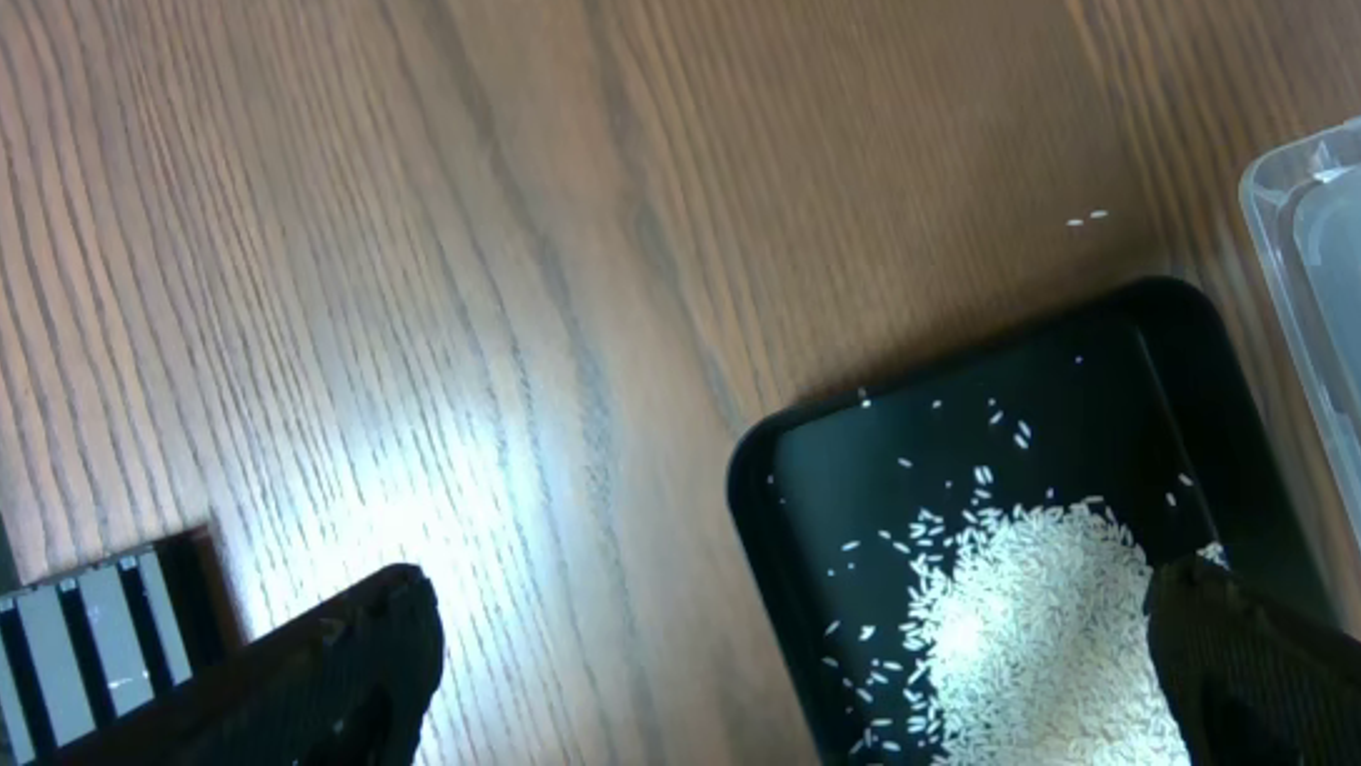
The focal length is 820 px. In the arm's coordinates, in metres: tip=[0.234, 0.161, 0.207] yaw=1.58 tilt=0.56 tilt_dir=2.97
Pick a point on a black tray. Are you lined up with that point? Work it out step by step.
Black tray: at (1119, 379)
Where the gripper would land: (723, 457)
Offset right in the picture ≈ 0.156 m
Offset up in the picture ≈ 0.031 m
Picture right, in the arm's axes = (cos(yaw), sin(yaw)) = (cos(1.58), sin(1.58)) = (-0.009, 1.000)
Picture up, in the arm's axes = (-sin(yaw), cos(yaw)) = (-1.000, -0.009)
Move = offset right × picture right + offset up × picture up = 0.156 × (-0.009, 1.000) + 0.031 × (-1.000, -0.009) = (-0.032, 0.156) m
Goal = tip + move = (0.234, 0.161) + (-0.032, 0.156) = (0.202, 0.317) m
Distance to move = √((-0.032)² + 0.156²) = 0.159 m
Lined up (within 0.02 m)? 0.159 ≥ 0.02, so no
